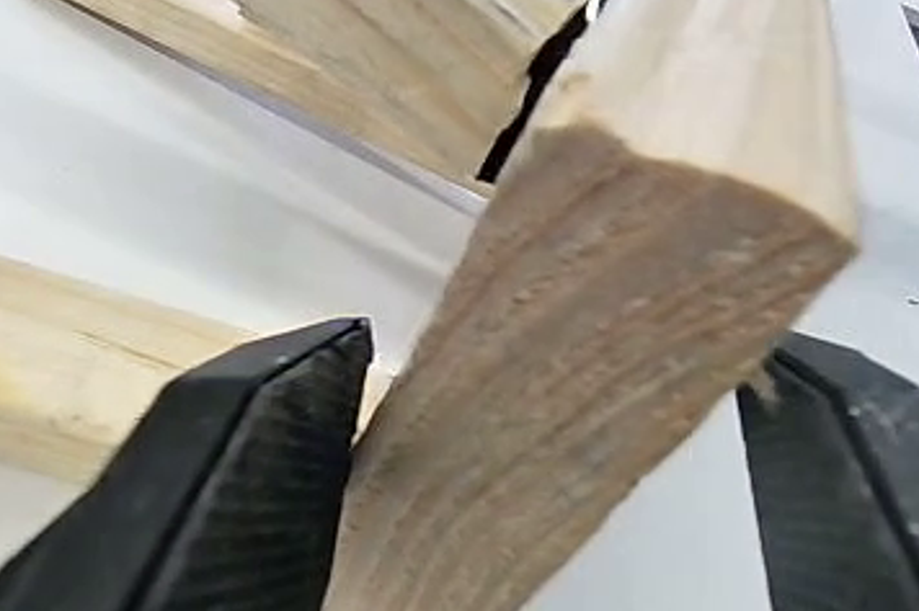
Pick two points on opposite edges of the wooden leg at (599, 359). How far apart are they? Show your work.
Real size ≈ 2.6 cm
Opposite edges: (461, 264), (695, 426)
Apparent size = √((695 - 461)² + (426 - 264)²) = 285 px
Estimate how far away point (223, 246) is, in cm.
23.0
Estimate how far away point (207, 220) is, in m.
0.235
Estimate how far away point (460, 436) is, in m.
0.081
